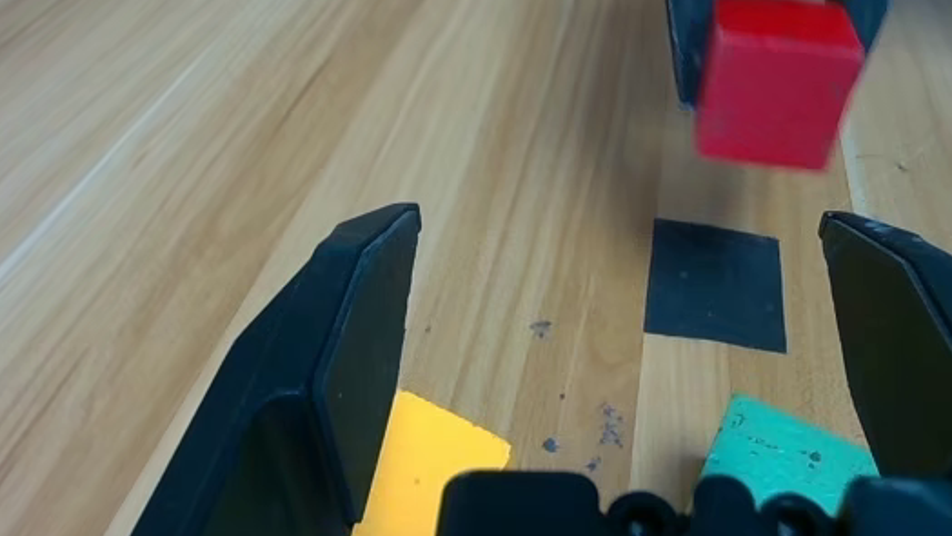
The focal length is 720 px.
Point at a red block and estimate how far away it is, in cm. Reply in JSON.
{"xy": [785, 57], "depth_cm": 21.0}
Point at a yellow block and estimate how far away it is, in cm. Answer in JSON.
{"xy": [431, 447], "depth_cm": 18.0}
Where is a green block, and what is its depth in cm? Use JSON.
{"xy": [778, 453], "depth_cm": 18.2}
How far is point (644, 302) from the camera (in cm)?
26.8
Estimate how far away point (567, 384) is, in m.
0.24
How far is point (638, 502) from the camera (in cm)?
6.3
